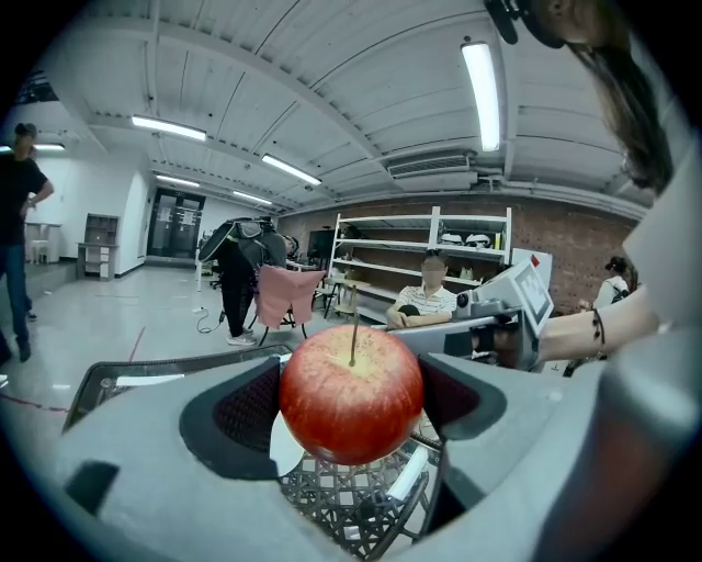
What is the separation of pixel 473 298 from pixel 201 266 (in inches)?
166.93

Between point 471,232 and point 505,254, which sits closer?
point 505,254

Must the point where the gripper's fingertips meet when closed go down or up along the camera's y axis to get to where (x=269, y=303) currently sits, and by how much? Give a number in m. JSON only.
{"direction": "down", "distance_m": 0.193}

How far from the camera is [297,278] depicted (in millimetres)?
1440

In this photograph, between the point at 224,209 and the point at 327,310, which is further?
the point at 224,209

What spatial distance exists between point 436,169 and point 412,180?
1.609 ft

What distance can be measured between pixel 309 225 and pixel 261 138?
9.873 ft

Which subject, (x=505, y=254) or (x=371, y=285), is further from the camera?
(x=371, y=285)

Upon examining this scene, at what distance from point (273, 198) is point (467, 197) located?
5506mm

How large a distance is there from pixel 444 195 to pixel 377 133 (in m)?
1.66

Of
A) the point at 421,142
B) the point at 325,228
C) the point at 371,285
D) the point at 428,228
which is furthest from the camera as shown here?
the point at 325,228

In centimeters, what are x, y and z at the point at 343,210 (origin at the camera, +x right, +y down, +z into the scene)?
(-20.4, -180.3, 427.9)

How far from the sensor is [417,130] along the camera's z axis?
1.74m

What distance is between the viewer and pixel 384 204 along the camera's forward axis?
351.6cm

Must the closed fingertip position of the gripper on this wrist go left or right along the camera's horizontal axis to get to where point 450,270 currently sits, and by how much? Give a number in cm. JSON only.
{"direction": "right", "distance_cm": 151.1}

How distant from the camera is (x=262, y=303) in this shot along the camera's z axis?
1442mm

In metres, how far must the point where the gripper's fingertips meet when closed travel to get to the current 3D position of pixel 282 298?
1.49

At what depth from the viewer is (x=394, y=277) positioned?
3.16 metres

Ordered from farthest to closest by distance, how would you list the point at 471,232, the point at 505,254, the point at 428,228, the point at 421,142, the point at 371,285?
1. the point at 371,285
2. the point at 428,228
3. the point at 471,232
4. the point at 421,142
5. the point at 505,254

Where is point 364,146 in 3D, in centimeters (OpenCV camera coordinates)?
(20.0, -197.3, 212.1)

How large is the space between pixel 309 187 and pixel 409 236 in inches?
96.76

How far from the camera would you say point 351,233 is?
3.46 meters

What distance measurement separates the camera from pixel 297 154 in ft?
8.90

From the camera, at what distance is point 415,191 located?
295.2cm

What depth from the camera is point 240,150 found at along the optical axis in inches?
96.39

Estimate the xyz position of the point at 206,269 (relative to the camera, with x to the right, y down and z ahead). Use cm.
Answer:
(-448.5, -23.4, 418.4)

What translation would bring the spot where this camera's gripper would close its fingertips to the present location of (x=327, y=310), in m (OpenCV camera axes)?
(-0.447, 0.552, 2.867)
